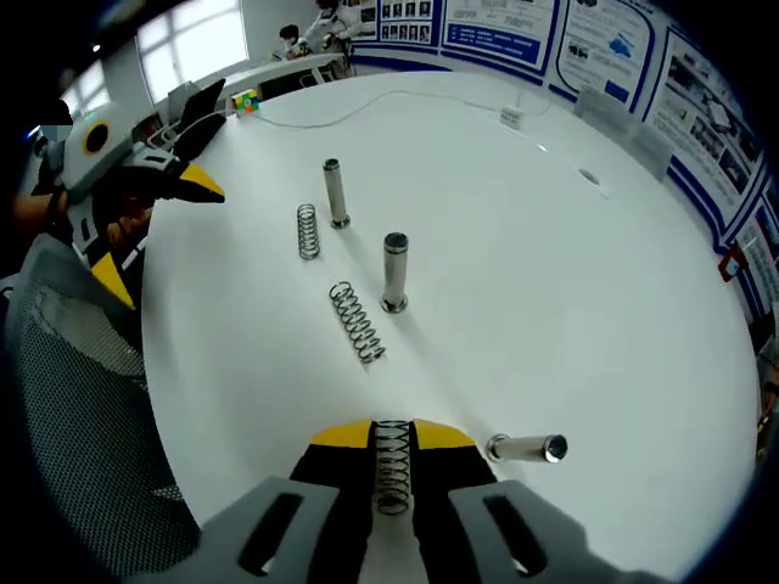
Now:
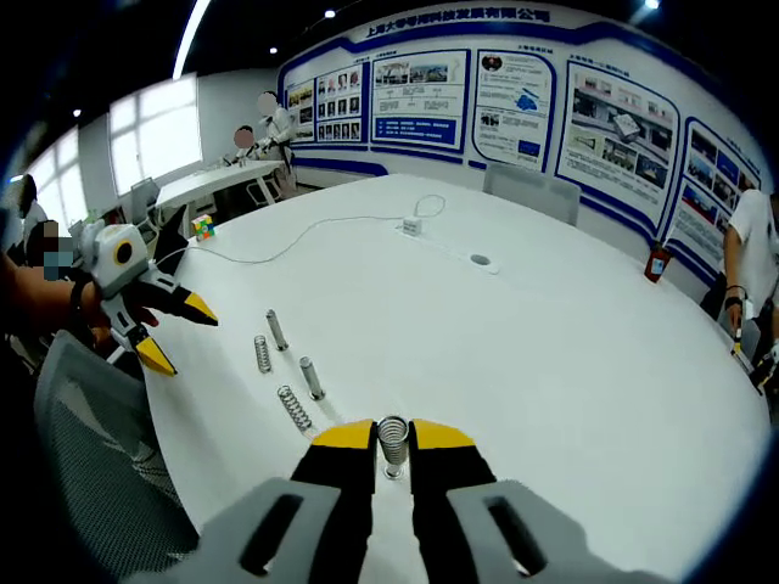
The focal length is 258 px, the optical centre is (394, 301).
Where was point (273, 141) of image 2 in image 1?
[334, 37]
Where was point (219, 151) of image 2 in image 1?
[268, 50]
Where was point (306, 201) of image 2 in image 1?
[373, 77]
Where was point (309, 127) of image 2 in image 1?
[372, 26]
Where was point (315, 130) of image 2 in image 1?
[379, 30]
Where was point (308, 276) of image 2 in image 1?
[382, 142]
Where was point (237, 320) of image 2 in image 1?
[277, 187]
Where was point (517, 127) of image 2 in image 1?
[607, 67]
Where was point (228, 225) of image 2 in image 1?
[276, 100]
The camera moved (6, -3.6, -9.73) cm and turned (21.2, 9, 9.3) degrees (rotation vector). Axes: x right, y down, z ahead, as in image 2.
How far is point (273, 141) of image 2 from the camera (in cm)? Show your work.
Same point in image 1: (334, 37)
Lens distortion: too large to triangulate
Depth ≈ 200.1 cm
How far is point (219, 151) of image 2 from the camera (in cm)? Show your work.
Same point in image 1: (268, 50)
Lens distortion: too large to triangulate
Depth ≈ 291.7 cm
